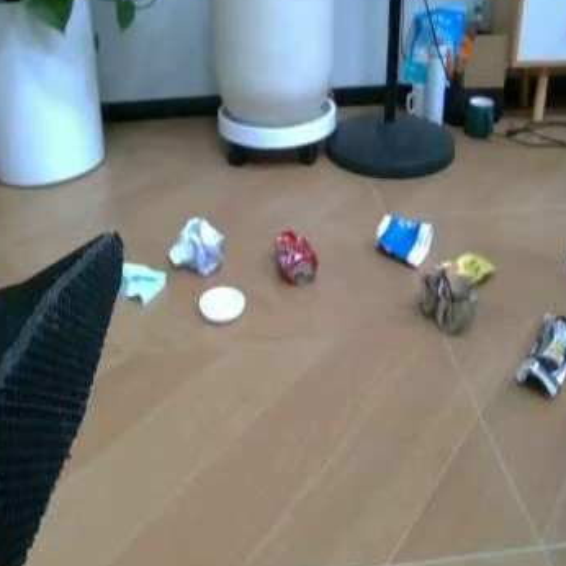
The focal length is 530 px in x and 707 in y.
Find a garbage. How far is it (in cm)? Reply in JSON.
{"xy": [198, 249], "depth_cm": 116.9}
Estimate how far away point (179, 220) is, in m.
1.407
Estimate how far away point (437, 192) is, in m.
1.490
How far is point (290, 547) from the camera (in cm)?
68.5
